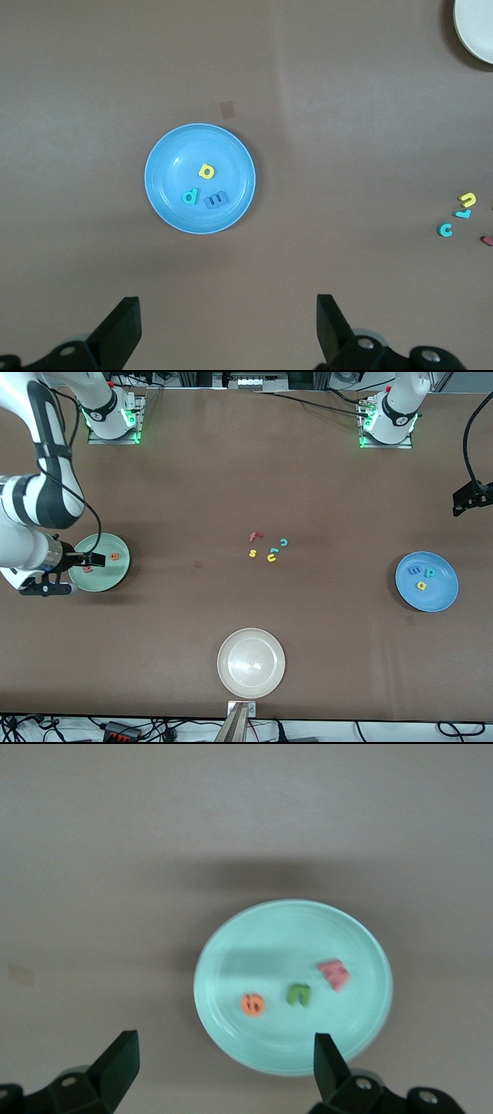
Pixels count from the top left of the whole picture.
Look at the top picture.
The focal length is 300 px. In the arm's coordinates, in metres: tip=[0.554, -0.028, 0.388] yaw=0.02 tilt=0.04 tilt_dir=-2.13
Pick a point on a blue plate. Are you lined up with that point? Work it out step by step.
Blue plate: pixel (199, 178)
Going straight down, the gripper lands at: (247, 198)
Error right in the image ≈ -0.087 m
Error up in the image ≈ 0.035 m
Image right, in the arm's axes = (cos(yaw), sin(yaw)) = (cos(0.02), sin(0.02)) = (1.000, 0.020)
Image up, in the arm's axes = (-sin(yaw), cos(yaw)) = (-0.020, 1.000)
Move = error right × image right + error up × image up = -0.087 × (1.000, 0.020) + 0.035 × (-0.020, 1.000) = (-0.088, 0.033) m
Target = tip + move = (0.554, -0.028) + (-0.088, 0.033) = (0.466, 0.005) m
Length of the move = √((-0.088)² + 0.033²) = 0.094 m
Lined up (within 0.02 m)? 0.094 ≥ 0.02, so no
